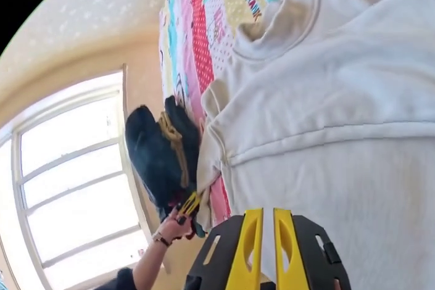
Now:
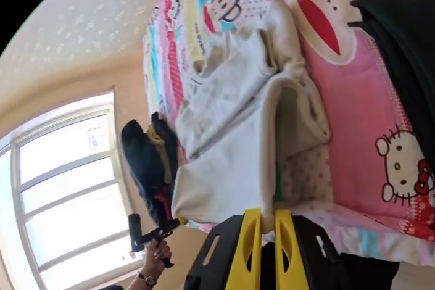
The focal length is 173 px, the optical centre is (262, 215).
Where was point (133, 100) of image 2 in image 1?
[146, 81]
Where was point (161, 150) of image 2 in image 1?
[177, 147]
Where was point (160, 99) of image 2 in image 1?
[178, 80]
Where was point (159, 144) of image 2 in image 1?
[175, 139]
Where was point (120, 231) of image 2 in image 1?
[128, 227]
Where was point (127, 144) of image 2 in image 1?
[133, 138]
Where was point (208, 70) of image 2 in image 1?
[274, 37]
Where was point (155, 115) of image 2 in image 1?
[171, 99]
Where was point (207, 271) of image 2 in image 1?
on the gripper
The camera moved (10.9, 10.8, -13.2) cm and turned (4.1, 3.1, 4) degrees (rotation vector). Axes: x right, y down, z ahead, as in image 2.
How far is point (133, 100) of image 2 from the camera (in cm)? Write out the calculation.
Same point in image 1: (146, 81)
Lens distortion: too large to triangulate
Depth by eye ≈ 103.3 cm
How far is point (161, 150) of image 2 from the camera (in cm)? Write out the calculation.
Same point in image 1: (177, 147)
Lens distortion: too large to triangulate
Depth by eye ≈ 63.0 cm
